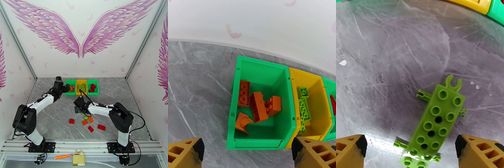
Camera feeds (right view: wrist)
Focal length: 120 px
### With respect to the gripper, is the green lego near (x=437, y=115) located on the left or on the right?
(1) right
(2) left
1

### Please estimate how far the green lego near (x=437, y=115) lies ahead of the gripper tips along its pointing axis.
18 mm

